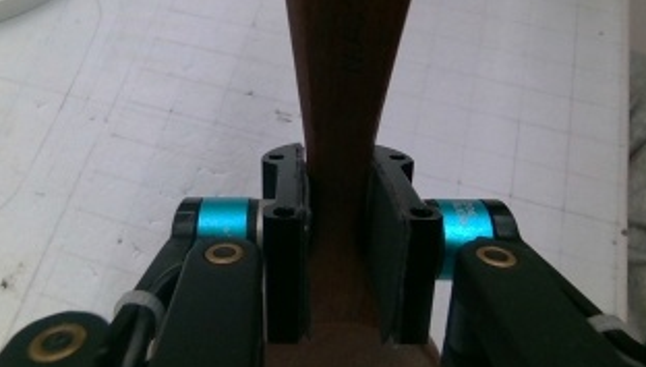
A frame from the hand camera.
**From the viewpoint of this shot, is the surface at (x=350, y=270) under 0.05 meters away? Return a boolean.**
False

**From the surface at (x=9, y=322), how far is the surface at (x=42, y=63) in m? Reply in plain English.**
Straight line: 0.129 meters.

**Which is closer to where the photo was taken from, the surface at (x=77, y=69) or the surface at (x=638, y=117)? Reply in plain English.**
The nearer one is the surface at (x=77, y=69).

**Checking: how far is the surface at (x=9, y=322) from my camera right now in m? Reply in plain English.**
It's about 0.183 meters away.

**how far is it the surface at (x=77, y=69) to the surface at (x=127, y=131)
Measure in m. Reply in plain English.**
Just about 0.048 meters.

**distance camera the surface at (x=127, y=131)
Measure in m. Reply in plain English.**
Estimated at 0.213 meters.

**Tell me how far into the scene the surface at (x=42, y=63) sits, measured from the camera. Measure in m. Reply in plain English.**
The camera is 0.223 meters from the surface at (x=42, y=63).

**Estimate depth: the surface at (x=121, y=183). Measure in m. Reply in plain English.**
It's about 0.204 meters away.

